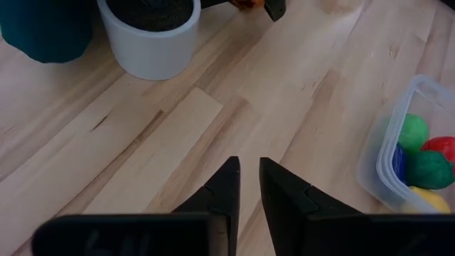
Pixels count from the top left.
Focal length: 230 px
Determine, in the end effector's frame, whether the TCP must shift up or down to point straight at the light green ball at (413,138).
Down.
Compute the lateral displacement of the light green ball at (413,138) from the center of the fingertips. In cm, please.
21.9 centimeters right.
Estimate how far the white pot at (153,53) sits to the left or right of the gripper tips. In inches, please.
3.3 inches left.
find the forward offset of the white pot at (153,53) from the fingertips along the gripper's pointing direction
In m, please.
0.138 meters.
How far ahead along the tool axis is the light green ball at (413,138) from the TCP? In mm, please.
168 millimeters.
